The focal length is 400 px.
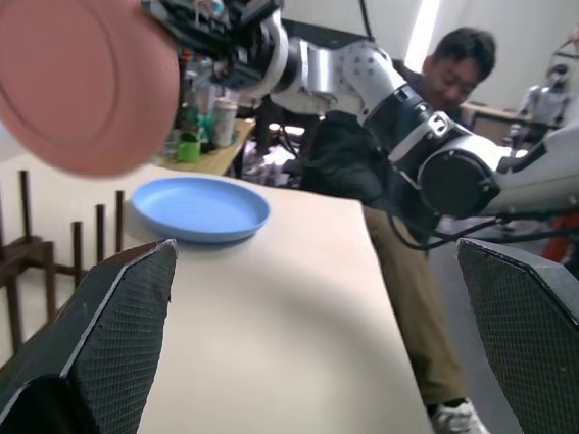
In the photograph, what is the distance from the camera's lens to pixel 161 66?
1.013ft

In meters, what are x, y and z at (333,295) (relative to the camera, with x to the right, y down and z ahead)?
(0.049, 0.089, 0.456)

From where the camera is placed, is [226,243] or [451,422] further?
[451,422]

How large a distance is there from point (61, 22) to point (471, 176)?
346 millimetres

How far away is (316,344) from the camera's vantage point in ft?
1.230

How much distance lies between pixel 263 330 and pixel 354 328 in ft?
0.309

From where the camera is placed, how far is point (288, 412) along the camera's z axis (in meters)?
0.298

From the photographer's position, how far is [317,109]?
0.427 metres

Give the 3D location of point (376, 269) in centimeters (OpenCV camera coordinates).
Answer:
(11.5, 6.9, 53.9)

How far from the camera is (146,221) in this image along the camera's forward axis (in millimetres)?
511

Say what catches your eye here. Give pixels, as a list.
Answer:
- person (443, 95)

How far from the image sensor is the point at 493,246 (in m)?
0.094

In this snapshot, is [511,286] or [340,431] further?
[340,431]

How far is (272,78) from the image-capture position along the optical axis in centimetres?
37.5

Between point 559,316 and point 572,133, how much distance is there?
328mm

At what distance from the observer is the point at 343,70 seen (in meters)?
0.409

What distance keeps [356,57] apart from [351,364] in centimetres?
29.5
